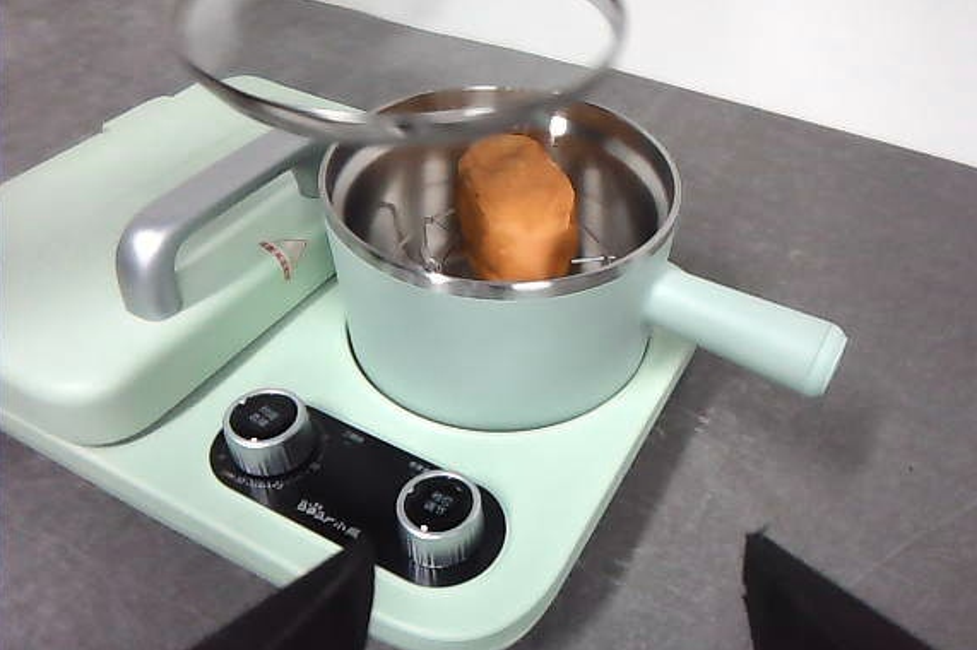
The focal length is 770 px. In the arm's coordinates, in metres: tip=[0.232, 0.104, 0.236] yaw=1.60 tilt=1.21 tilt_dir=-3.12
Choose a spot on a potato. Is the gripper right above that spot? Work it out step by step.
Potato: pixel (514, 207)
Going straight down, the gripper lands: below the image
Error right in the image ≈ -0.020 m
Error up in the image ≈ 0.223 m
Image right, in the arm's axes = (cos(yaw), sin(yaw)) = (cos(1.60), sin(1.60)) = (-0.029, 1.000)
Image up, in the arm's axes = (-sin(yaw), cos(yaw)) = (-1.000, -0.029)
Move = error right × image right + error up × image up = -0.020 × (-0.029, 1.000) + 0.223 × (-1.000, -0.029) = (-0.222, -0.026) m
Target = tip + move = (0.232, 0.104) + (-0.222, -0.026) = (0.010, 0.078) m
Distance to move = √((-0.222)² + (-0.026)²) = 0.224 m
Lined up (within 0.02 m)? 0.224 ≥ 0.02, so no
